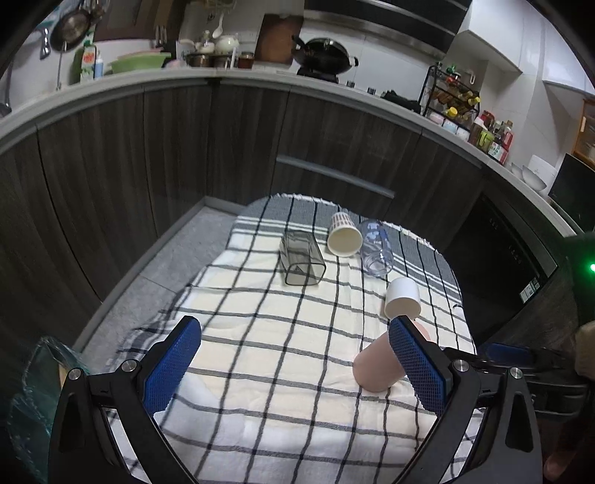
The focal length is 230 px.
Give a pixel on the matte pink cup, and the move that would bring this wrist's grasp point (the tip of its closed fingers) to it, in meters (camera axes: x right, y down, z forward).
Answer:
[379,367], offset (0.107, 0.108, 0.118)

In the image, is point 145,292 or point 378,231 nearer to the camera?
point 378,231

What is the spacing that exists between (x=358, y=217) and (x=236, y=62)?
1.28m

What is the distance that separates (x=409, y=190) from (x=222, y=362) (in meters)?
1.04

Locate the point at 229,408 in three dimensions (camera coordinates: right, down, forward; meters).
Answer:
(-0.081, 0.192, 0.227)

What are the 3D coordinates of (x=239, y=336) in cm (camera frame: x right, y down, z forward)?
(-7.9, 11.9, 30.8)

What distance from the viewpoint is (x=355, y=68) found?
1054 millimetres

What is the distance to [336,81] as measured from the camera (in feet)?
2.97

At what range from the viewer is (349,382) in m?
0.28

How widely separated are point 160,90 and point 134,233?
0.56m

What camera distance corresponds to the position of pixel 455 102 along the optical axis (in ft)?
2.88

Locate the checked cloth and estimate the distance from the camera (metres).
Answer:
(260,335), 0.316 metres

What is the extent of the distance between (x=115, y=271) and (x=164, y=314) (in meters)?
0.61

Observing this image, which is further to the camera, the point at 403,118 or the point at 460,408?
the point at 403,118

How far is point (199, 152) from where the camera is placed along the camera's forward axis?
39.57 inches

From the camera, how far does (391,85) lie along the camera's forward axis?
3.483 feet

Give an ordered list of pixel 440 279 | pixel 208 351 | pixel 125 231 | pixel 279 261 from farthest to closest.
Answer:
pixel 125 231 → pixel 440 279 → pixel 279 261 → pixel 208 351

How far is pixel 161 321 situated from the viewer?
0.29m

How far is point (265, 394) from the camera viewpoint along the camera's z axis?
9.95 inches
